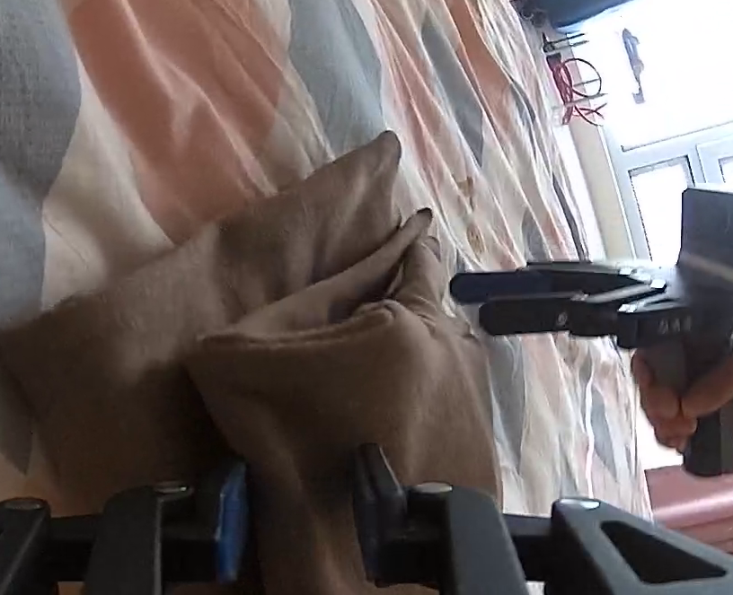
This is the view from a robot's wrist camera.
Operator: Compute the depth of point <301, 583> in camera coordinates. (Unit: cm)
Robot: 14.8 centimeters
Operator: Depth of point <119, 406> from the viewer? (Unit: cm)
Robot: 15.1 centimeters
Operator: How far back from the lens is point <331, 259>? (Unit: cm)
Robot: 25.7 centimeters
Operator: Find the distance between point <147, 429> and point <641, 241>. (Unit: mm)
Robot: 2308 millimeters
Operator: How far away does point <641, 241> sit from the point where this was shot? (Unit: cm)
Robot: 221.9 centimeters
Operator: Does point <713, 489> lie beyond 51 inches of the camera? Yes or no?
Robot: Yes
